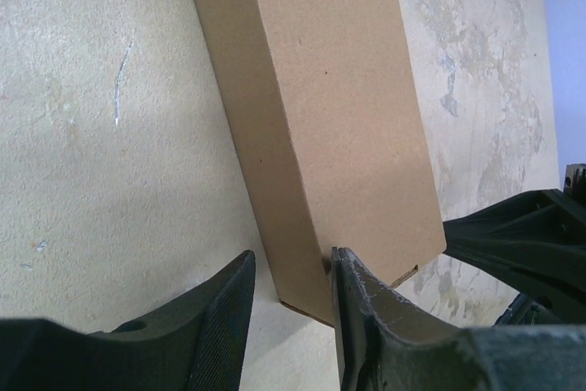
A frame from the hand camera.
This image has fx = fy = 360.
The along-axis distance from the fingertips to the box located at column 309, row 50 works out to 0.067 m.
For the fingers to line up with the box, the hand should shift 0.005 m to the right.
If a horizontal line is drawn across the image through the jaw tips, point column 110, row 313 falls below it.
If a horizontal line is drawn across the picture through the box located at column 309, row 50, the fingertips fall below it.
